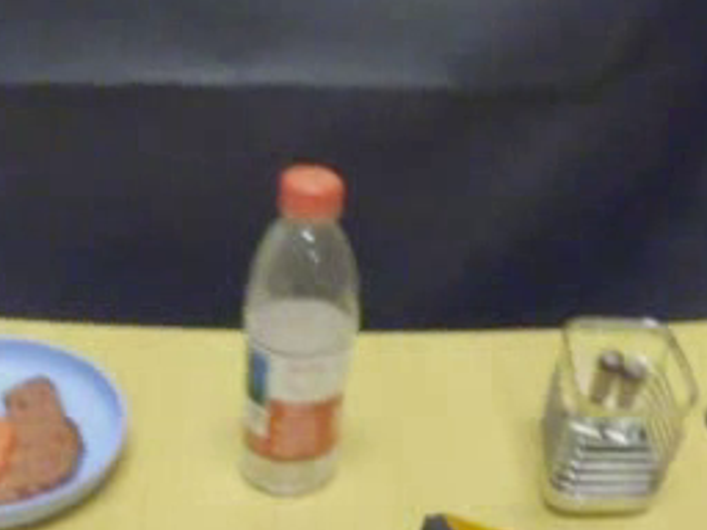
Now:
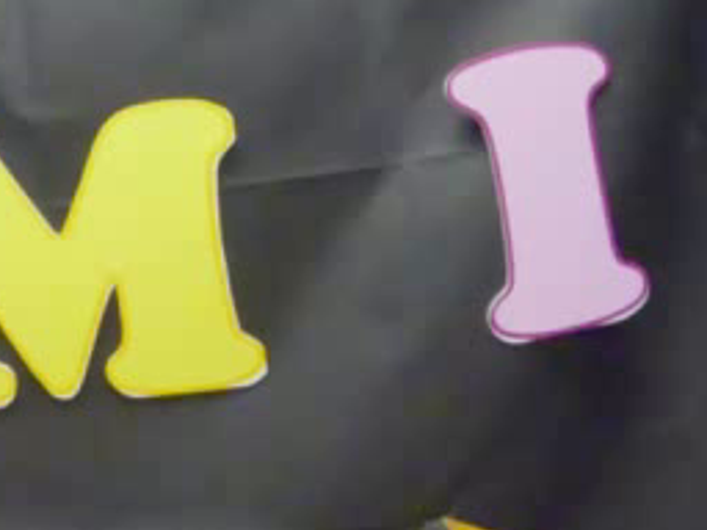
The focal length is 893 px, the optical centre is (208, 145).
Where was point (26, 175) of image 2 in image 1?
out of view
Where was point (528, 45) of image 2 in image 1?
out of view
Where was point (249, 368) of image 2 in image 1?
out of view
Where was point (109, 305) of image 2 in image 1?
out of view
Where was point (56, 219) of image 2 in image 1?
out of view
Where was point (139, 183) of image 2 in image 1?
out of view
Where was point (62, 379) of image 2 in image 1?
out of view
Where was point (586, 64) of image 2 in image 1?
out of view
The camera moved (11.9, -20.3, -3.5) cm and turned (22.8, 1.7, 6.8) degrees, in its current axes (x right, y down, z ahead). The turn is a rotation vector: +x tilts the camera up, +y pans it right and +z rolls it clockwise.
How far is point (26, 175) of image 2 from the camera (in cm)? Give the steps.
In image 1: out of view, so can't triangulate
Depth by eye ≈ 82.4 cm
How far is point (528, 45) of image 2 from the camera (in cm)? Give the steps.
In image 1: out of view, so can't triangulate
Depth by eye ≈ 80.7 cm
